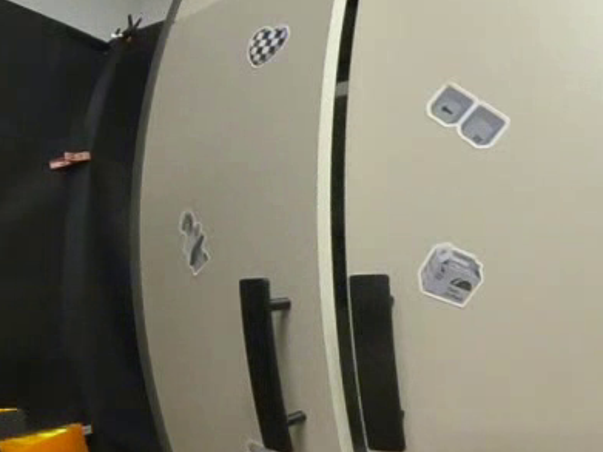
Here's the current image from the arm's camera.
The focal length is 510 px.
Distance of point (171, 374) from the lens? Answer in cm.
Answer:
40.4 cm.
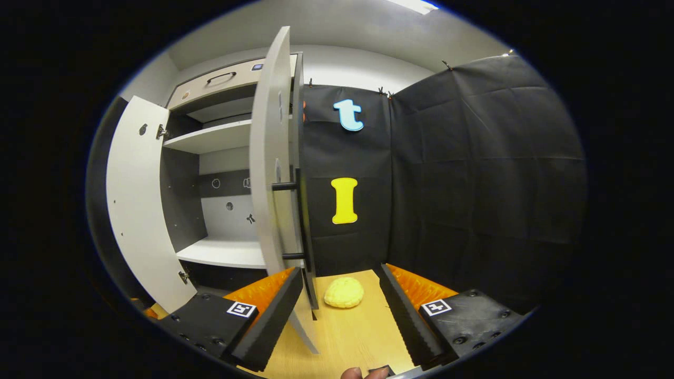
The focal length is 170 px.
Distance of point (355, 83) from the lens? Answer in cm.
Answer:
117.0 cm.
